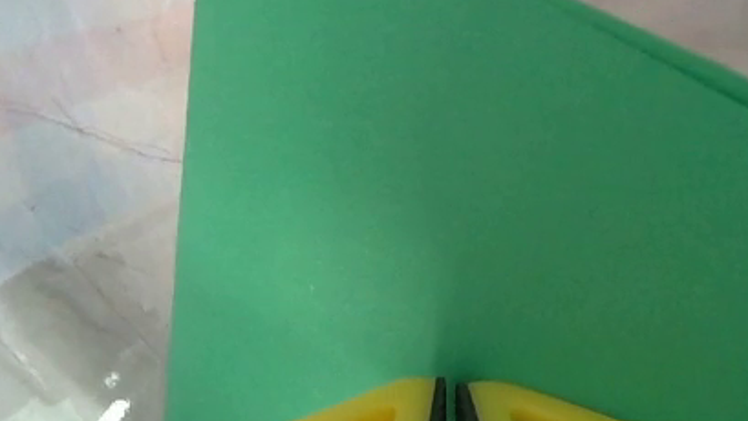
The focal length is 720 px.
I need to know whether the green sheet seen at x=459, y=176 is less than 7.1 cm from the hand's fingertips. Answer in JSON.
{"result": true}
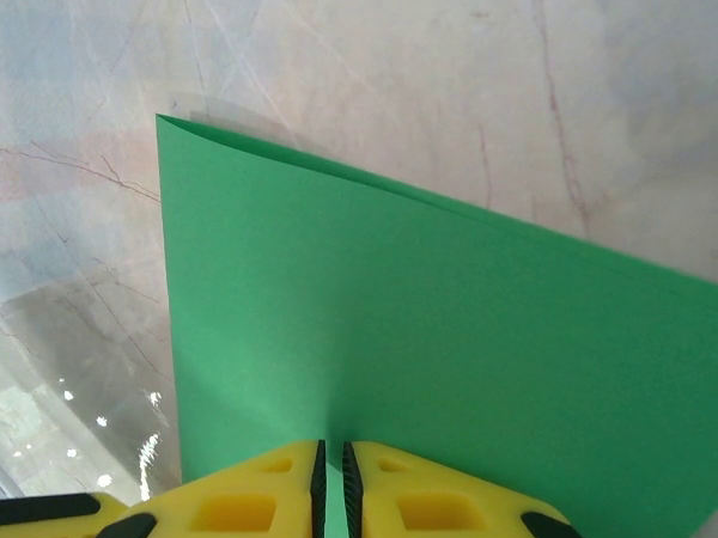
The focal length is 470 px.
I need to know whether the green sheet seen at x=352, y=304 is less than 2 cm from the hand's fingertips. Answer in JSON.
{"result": false}
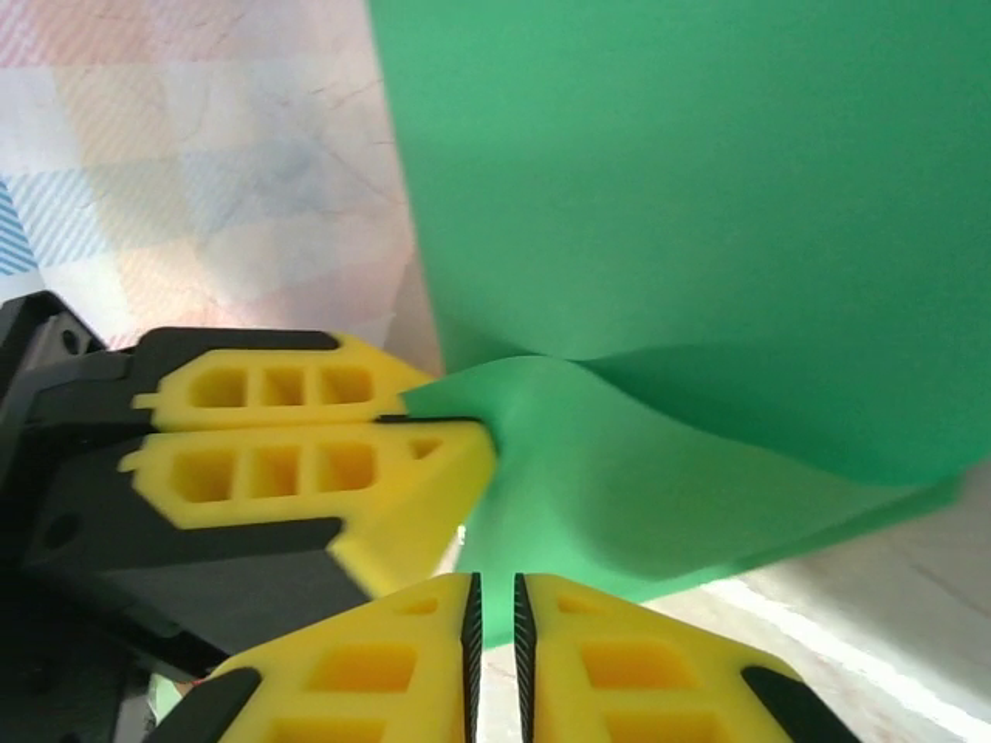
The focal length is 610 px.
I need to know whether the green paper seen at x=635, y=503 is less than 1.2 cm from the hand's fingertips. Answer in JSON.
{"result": false}
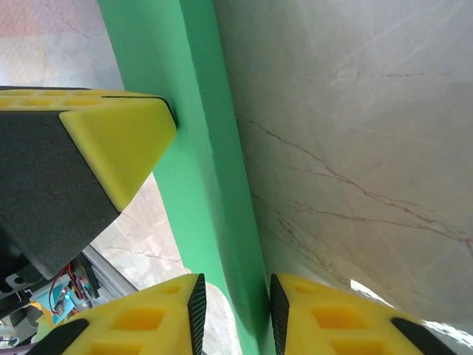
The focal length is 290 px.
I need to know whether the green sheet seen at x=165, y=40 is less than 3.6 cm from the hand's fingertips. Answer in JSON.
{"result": false}
